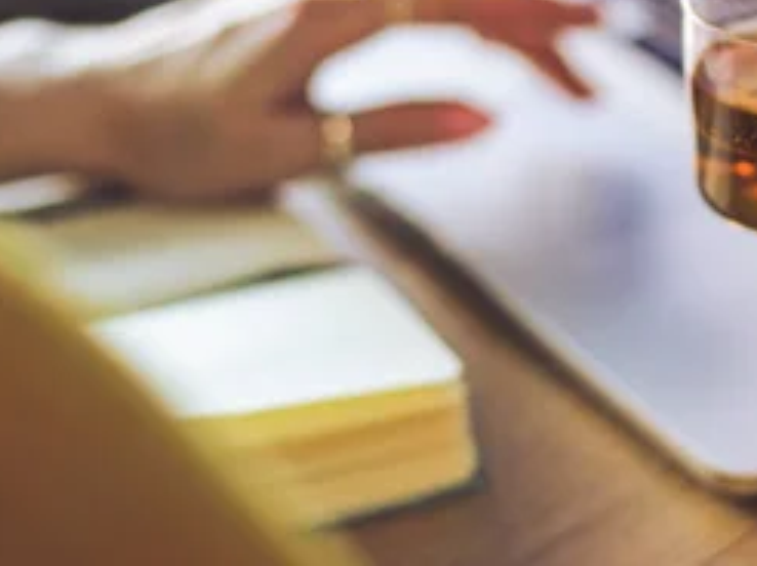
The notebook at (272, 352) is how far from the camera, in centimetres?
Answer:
The distance from the camera to the notebook at (272, 352) is 77 cm.
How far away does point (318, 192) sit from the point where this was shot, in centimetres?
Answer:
The range from the camera to point (318, 192) is 91 cm.
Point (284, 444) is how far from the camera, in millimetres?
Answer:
Point (284, 444) lies at roughly 736 mm from the camera.
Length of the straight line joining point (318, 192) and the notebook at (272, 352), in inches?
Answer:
Taking depth into account, point (318, 192) and the notebook at (272, 352) are 6 in apart.
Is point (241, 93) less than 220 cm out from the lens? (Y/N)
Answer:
Y
